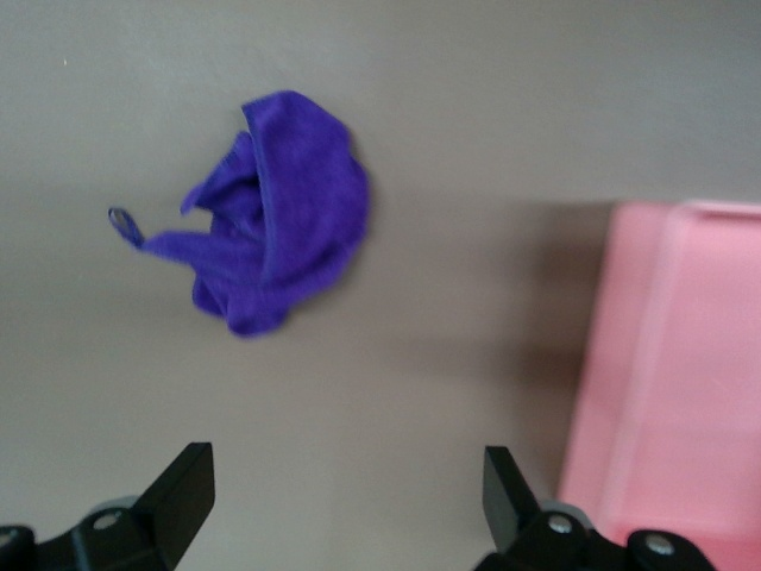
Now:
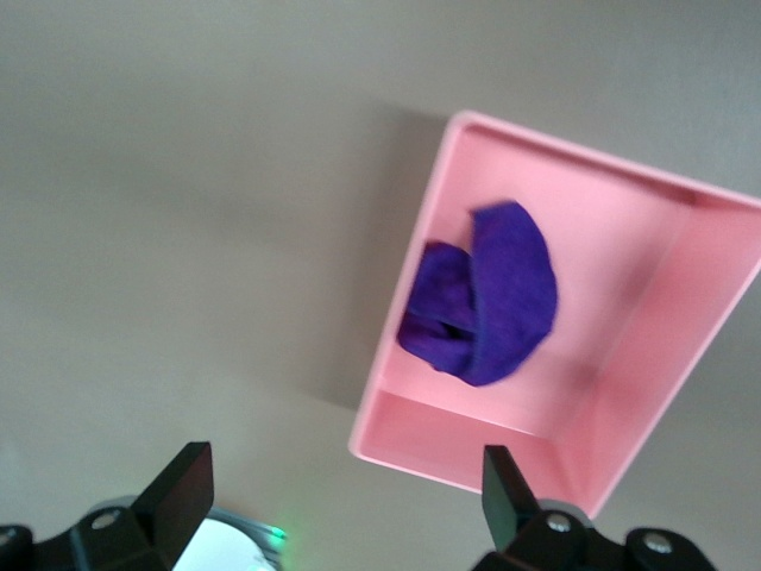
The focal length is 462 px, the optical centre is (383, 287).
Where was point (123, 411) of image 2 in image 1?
out of view
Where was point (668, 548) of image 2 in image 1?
on the gripper
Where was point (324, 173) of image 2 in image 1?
[467, 290]
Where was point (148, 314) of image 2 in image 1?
[275, 487]
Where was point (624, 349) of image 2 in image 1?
out of view
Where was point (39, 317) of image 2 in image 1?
hidden
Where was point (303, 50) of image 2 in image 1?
[428, 165]
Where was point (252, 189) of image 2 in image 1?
[385, 325]
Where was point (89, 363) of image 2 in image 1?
[211, 555]
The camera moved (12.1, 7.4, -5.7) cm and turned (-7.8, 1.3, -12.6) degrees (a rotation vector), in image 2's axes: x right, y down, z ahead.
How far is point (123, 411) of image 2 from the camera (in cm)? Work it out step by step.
In image 1: out of view, so can't triangulate
Depth by eye ≈ 59.2 cm
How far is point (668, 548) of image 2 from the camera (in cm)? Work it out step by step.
In image 1: it moves with the camera, so can't triangulate
Depth by eye ≈ 9.2 cm
